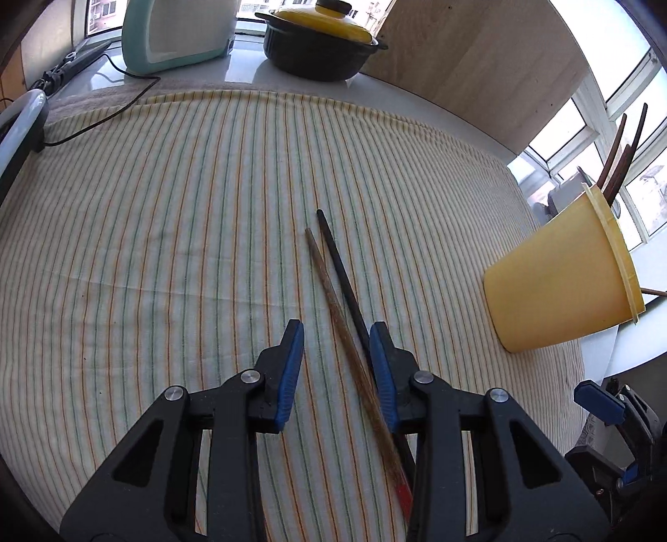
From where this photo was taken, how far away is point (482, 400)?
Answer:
It's about 6.4cm away.
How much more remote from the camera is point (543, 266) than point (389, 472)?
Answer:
That's about 3.5cm.
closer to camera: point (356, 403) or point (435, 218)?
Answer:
That would be point (356, 403).
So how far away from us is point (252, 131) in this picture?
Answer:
Maybe 19.0cm.
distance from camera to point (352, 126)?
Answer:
I'd say 24.5cm.
